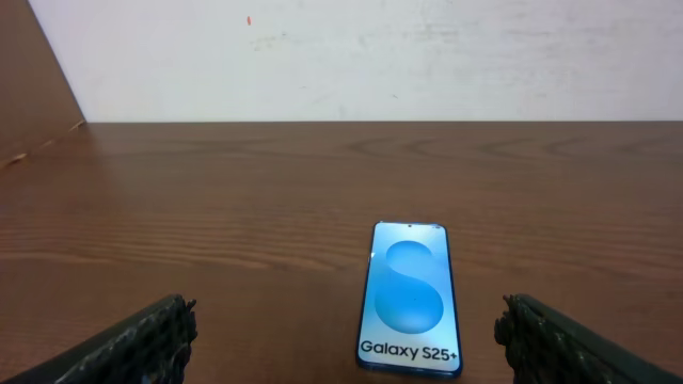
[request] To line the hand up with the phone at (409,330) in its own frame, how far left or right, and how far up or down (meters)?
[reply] 0.049 m to the right and 0.135 m down
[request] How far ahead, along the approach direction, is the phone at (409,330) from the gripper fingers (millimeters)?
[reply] about 118 mm
